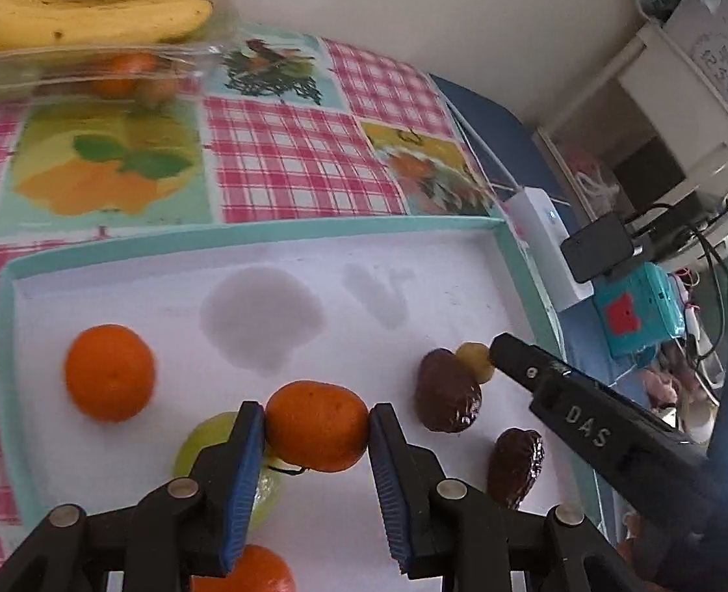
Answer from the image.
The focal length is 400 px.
Prompt: Camera-to-surface at (558, 486) range? Tell me briefly.
Response: The camera is 240 mm from the surface at (558, 486).

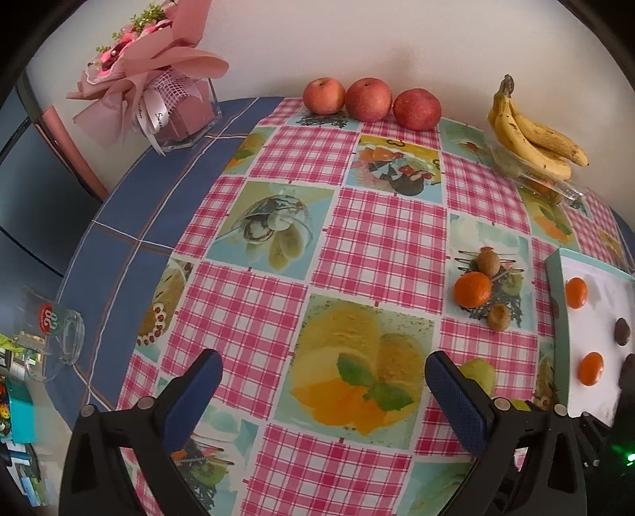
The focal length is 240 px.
Prompt: Camera-to-surface at (310, 170) range? Tell me briefly.
Response: The camera is 275 mm from the surface at (310, 170).

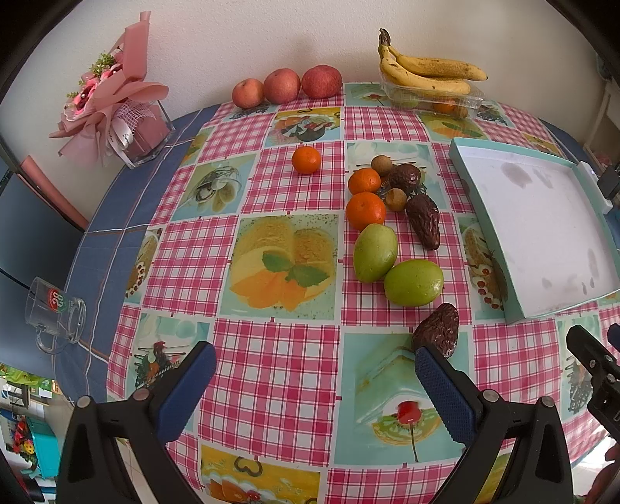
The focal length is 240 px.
Prompt: Camera-to-surface at (252, 376) range? Tell me briefly.
Response: The camera is 183 mm from the surface at (252, 376).

